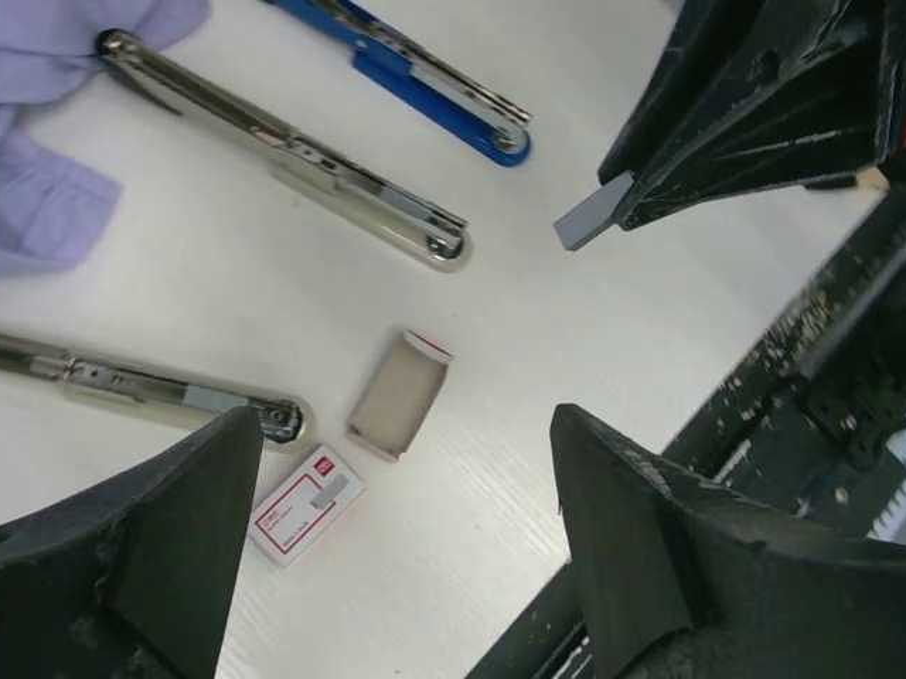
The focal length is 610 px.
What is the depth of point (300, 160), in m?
0.409
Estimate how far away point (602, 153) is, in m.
0.489
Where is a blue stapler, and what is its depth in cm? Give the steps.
Position in the image: (463, 106)
Edges: (390, 90), (419, 45)
Span in pixels = sqrt((419 - 390)^2 + (90 - 45)^2) = 54 px
Physical span: about 3.8 cm
Distance = focal length * physical span / span in pixels = 610 * 3.8 / 54 = 42.9 cm
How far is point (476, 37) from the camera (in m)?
0.493
